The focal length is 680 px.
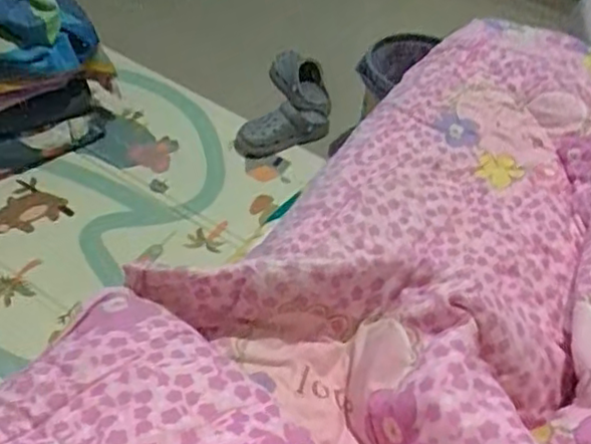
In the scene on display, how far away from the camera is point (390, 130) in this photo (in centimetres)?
89.1

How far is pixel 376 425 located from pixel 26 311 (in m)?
0.900

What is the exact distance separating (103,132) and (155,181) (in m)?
0.184

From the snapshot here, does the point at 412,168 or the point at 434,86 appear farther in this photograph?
the point at 434,86

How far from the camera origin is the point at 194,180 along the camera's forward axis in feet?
5.143

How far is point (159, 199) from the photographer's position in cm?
149.9

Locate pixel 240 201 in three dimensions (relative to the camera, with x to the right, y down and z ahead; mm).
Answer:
(-124, -46, 1520)

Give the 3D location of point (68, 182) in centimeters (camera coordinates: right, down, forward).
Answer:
(-49.6, -8.7, 147.4)

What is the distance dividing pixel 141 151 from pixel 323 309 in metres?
1.027

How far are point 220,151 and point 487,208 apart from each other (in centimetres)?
94.1

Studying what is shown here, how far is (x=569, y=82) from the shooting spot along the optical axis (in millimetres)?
972

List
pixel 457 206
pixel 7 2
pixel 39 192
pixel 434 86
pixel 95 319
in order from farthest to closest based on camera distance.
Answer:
pixel 39 192, pixel 7 2, pixel 434 86, pixel 457 206, pixel 95 319

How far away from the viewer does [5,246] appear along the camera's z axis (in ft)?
4.424

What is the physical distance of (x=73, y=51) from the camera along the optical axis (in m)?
1.448

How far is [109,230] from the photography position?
141.0cm

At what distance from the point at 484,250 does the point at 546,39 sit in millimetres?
465

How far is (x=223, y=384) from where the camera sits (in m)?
0.531

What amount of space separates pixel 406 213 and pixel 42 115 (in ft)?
3.230

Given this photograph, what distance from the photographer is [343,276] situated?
24.90 inches

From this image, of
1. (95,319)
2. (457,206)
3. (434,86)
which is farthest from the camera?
(434,86)

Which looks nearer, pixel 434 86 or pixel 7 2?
pixel 434 86

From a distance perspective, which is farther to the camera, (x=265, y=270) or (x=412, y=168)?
(x=412, y=168)

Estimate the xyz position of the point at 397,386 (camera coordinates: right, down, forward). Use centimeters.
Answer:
(8.7, 13.9, 57.8)
